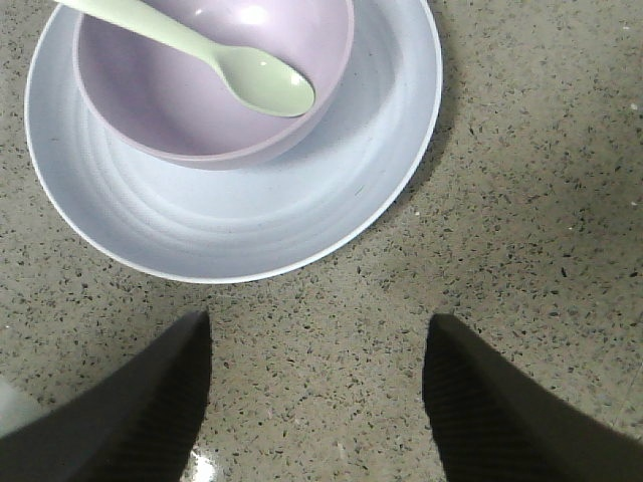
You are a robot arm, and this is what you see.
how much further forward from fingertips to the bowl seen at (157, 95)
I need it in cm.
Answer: 17.6 centimetres
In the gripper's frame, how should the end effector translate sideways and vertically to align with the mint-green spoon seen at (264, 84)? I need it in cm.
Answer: 2.8 centimetres left, 4.5 centimetres up
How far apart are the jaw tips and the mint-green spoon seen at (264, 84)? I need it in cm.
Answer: 18.5 centimetres
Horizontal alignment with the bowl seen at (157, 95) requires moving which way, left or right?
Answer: Left
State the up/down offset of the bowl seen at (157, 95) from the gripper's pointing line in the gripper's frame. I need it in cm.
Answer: 3.9 centimetres up
